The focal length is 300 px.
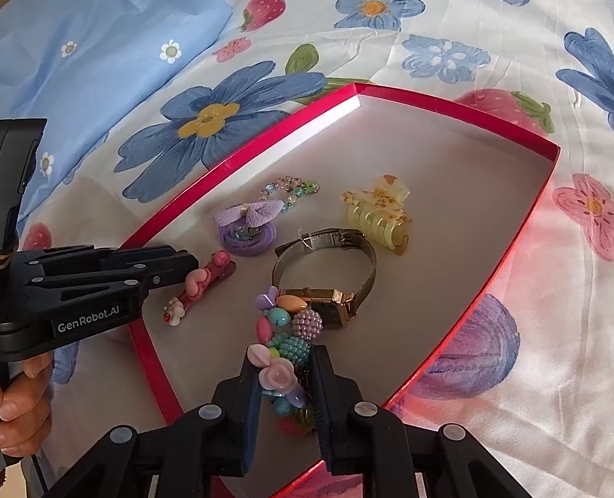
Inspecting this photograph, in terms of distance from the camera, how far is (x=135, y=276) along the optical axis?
0.139 metres

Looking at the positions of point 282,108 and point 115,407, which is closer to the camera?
point 115,407

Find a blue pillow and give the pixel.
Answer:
(76, 46)

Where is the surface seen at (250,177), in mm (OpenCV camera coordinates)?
(-49, -64, 253)

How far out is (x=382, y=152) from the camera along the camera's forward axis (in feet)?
0.738

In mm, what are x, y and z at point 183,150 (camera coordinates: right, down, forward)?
(-139, -117, 307)

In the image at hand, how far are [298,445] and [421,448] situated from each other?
6.6 cm

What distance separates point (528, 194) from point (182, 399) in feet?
0.824

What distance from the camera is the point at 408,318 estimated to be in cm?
13.6

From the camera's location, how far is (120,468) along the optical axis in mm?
43

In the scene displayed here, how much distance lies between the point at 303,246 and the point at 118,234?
0.622 ft

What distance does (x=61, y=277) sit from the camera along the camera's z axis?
4.44 inches

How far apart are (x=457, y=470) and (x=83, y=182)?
0.492 metres

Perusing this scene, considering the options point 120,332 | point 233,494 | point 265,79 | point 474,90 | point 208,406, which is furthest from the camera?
point 265,79

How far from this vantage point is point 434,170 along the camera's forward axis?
196mm

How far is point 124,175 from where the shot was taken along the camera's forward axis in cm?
31.2

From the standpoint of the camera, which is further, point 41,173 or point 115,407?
point 41,173

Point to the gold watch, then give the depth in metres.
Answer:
(325, 305), 0.131 metres

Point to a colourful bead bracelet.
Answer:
[282, 334]

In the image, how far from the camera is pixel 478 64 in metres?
0.263
